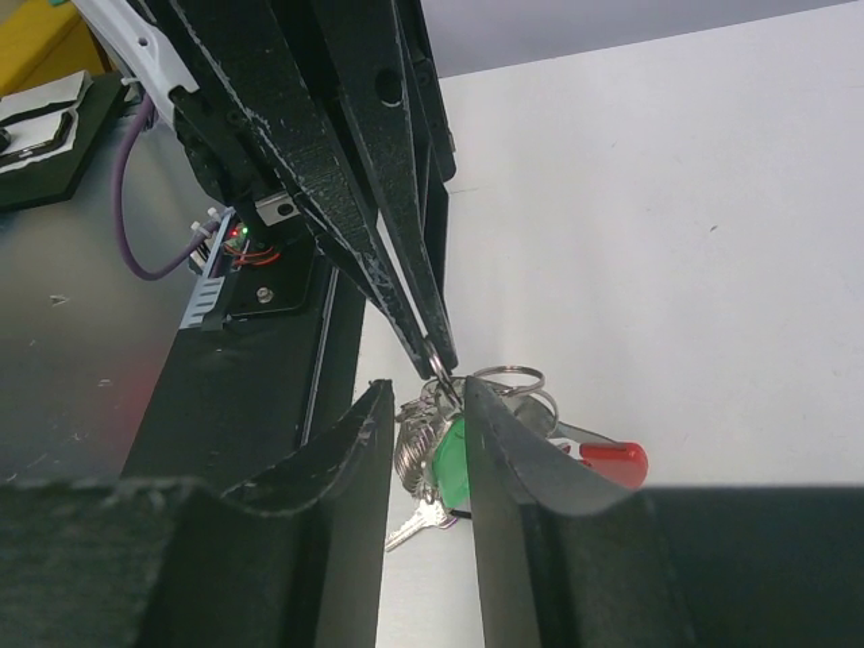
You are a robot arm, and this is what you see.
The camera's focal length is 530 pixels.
What's the distance from the claw tips to the green key? In inches, please.
Answer: 1.2
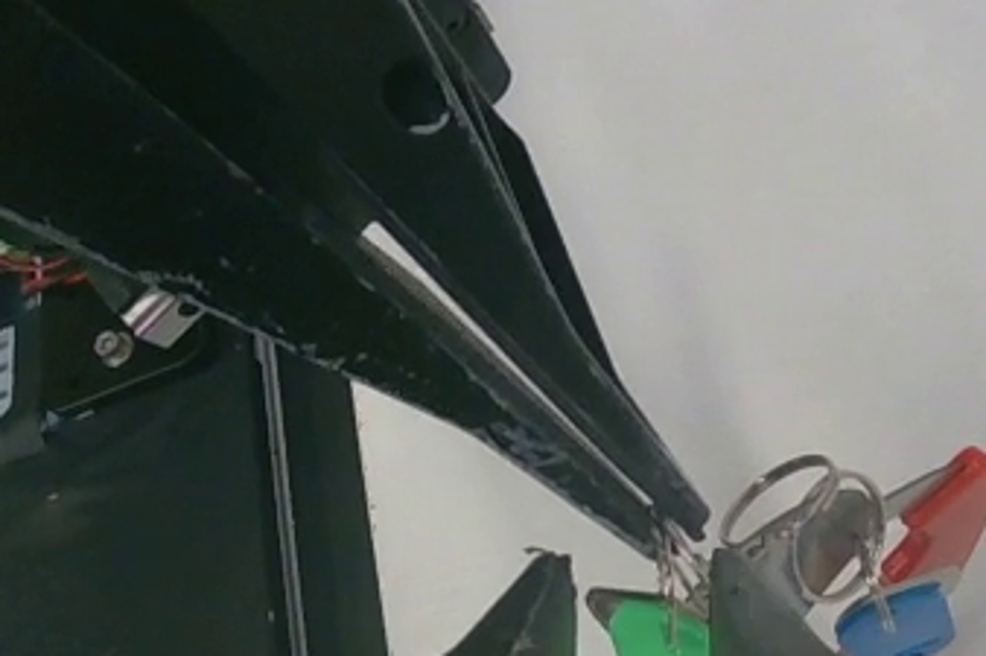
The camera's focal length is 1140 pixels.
What's the distance from the claw tips to the blue key? In inches, please.
Answer: 3.5
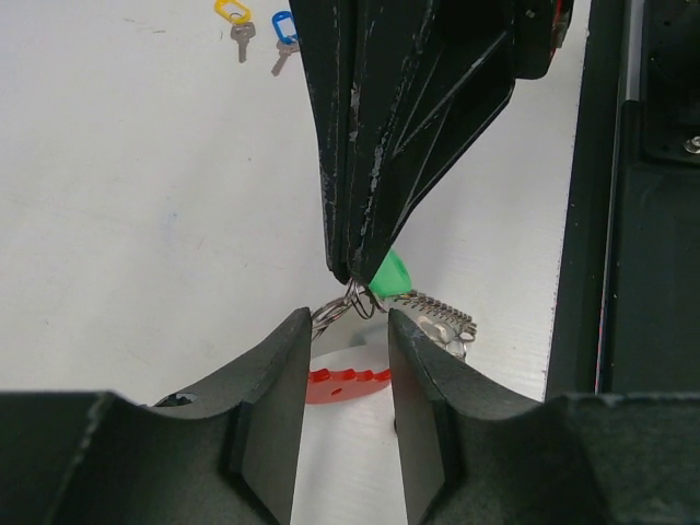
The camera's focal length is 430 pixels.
What's the distance from the claw tips to the green tag? In inches, please.
Answer: 0.8
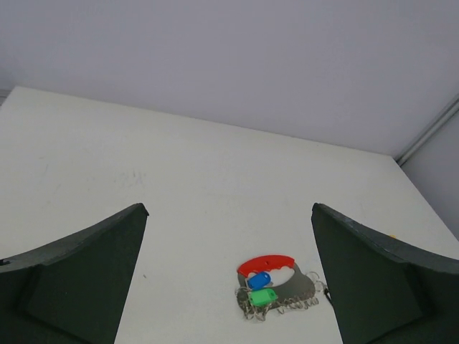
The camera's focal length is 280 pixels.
What's the distance from the claw tips to the red curved handle? In inches, please.
Answer: 14.7
